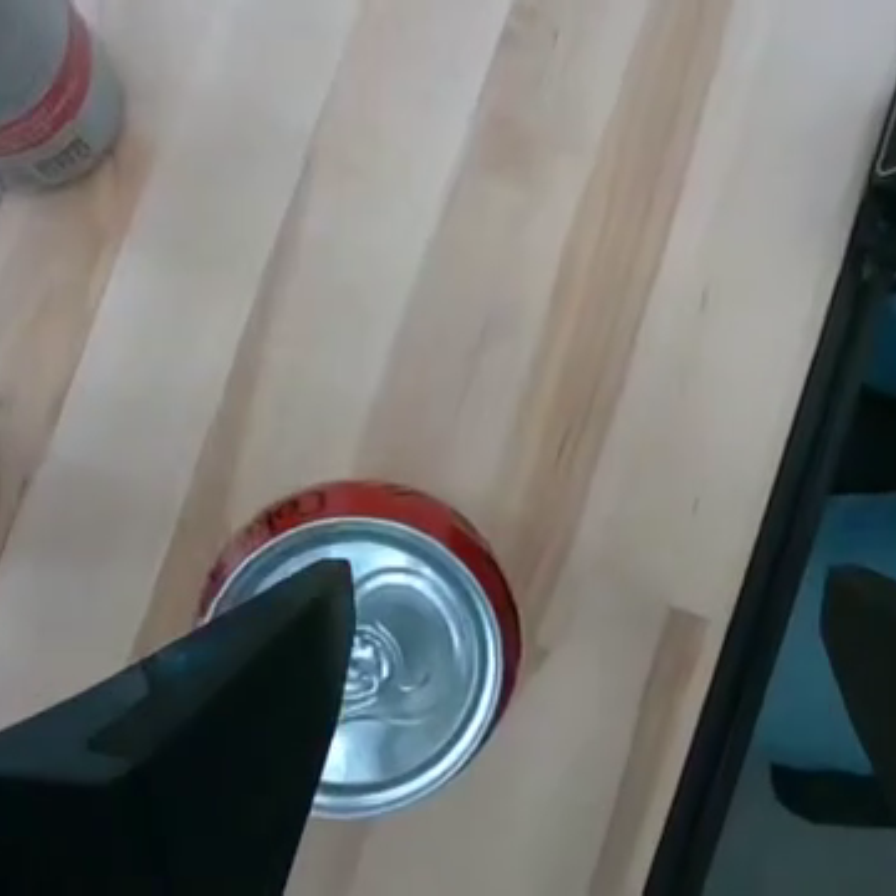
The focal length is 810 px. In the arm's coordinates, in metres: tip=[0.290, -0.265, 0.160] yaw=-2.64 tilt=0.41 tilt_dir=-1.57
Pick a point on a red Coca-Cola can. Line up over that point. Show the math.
Red Coca-Cola can: at (436, 655)
Spot straight below the gripper: (448, 519)
Gap right in the picture ≈ -0.016 m
Gap up in the picture ≈ -0.017 m
Picture right, in the arm's axes = (cos(yaw), sin(yaw)) = (cos(-2.64), sin(-2.64)) = (-0.877, -0.481)
Picture up, in the arm's axes = (-sin(yaw), cos(yaw)) = (0.481, -0.877)
Move = gap right · picture right + gap up · picture up = -0.016 · (-0.877, -0.481) + (-0.017) · (0.481, -0.877) = (0.006, 0.023) m
Goal = tip + move = (0.290, -0.265) + (0.006, 0.023) = (0.296, -0.242) m
Length of the move = √(0.006² + 0.023²) = 0.024 m
Lined up before moving (within 0.02 m)? 0.024 ≥ 0.02, so no
